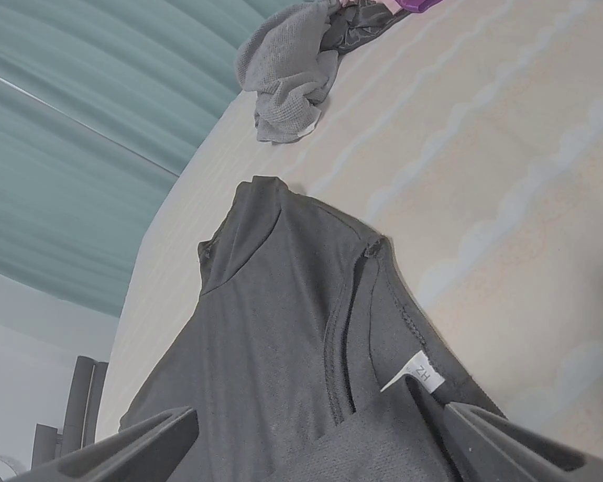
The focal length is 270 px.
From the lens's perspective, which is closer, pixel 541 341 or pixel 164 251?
pixel 541 341

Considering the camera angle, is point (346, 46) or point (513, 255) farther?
point (346, 46)

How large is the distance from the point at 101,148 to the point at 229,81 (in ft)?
2.784

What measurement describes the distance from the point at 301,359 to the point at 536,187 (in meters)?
0.170

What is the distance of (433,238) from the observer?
144 millimetres

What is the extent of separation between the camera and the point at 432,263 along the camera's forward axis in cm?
13.8

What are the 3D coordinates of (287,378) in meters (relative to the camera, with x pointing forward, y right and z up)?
(0.168, -0.010, -0.092)

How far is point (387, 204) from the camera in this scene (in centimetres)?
18.2

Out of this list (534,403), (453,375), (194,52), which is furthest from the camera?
(194,52)

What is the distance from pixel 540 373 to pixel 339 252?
5.47 inches

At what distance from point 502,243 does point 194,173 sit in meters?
0.979

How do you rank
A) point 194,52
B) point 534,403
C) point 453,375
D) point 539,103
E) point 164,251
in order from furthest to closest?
point 194,52 > point 164,251 > point 539,103 > point 453,375 > point 534,403

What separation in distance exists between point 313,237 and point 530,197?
148 mm

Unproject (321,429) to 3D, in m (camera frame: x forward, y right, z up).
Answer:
(0.132, 0.011, -0.107)

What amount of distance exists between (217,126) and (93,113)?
0.873m

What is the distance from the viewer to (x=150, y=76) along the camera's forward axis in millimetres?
1236

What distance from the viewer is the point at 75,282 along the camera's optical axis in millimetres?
1918

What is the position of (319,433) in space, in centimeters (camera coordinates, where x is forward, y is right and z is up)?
(13.1, 1.0, -10.9)

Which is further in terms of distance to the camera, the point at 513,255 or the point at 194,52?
the point at 194,52

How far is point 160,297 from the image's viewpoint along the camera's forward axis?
533 millimetres

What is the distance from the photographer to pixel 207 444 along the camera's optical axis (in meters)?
0.200

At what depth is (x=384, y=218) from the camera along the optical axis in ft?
0.587

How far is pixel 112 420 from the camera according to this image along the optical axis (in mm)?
524
